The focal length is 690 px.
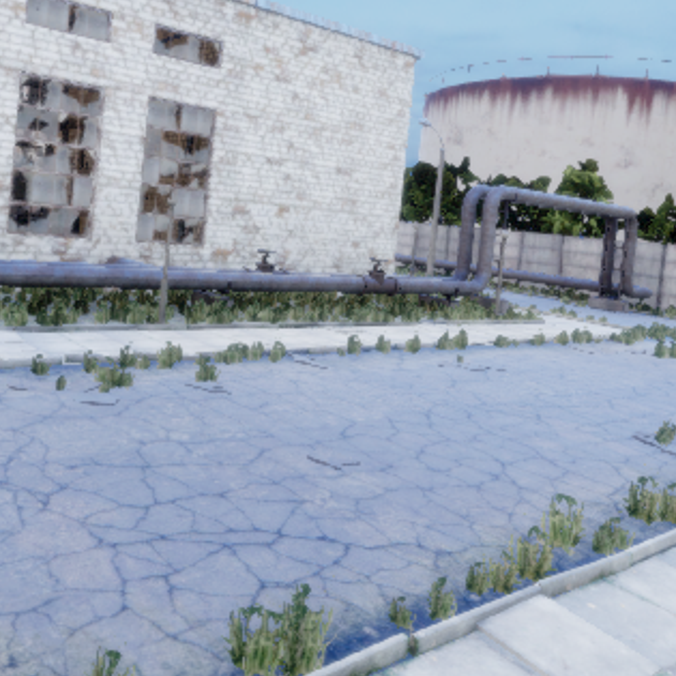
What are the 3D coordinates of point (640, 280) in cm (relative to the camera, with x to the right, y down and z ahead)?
(1686, -371, 4237)

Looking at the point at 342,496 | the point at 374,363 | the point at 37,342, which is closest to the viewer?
the point at 342,496

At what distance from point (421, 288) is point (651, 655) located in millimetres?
21177

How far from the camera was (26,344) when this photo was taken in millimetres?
13620

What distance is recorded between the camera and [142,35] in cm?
2158

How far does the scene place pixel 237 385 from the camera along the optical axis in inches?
501

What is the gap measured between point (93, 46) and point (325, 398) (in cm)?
1522

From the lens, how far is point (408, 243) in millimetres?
54327

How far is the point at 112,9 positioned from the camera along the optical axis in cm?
2066

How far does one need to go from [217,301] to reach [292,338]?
3.56 metres

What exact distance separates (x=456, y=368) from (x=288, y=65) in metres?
15.2

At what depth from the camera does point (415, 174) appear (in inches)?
2113

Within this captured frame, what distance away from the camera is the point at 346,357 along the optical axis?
16.7 m

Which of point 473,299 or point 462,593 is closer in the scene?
point 462,593

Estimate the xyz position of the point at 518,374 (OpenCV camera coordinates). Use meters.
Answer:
(4.08, 0.70, 17.36)

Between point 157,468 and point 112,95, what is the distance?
1709 centimetres

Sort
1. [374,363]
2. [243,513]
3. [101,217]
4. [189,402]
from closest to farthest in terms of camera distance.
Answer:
[243,513] < [189,402] < [374,363] < [101,217]

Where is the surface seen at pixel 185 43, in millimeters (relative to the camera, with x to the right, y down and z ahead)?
(-6494, -12602, 27274)

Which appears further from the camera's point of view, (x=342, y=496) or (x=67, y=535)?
(x=342, y=496)

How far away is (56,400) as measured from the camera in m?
10.3

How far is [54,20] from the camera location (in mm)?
26228

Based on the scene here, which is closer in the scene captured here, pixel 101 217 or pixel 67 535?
pixel 67 535

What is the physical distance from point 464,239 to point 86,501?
82.1 feet
